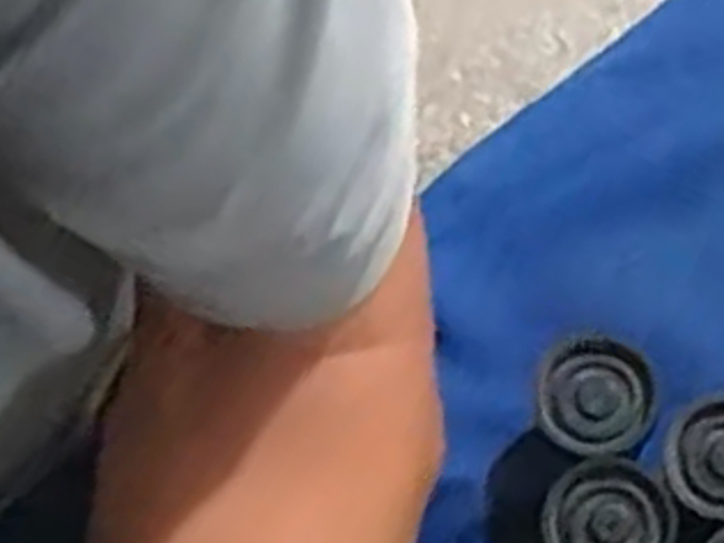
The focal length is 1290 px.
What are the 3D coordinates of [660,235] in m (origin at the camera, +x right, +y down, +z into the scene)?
(0.092, -0.012, 0.396)

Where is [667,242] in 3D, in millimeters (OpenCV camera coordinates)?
(94, -10, 395)

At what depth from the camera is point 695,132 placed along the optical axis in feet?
1.344

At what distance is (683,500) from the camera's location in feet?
1.101

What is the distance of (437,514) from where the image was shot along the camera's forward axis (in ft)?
1.213

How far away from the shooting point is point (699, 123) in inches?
16.15

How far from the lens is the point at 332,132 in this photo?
26.7 centimetres

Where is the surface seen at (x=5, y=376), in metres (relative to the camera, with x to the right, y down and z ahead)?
(-0.087, 0.027, 0.354)

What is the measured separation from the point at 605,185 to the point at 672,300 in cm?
4.5

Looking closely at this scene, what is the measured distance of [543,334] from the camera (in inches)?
15.40

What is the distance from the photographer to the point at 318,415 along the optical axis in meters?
0.318

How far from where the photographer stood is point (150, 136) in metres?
0.238

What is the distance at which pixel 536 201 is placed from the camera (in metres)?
0.411

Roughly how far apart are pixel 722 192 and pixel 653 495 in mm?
112
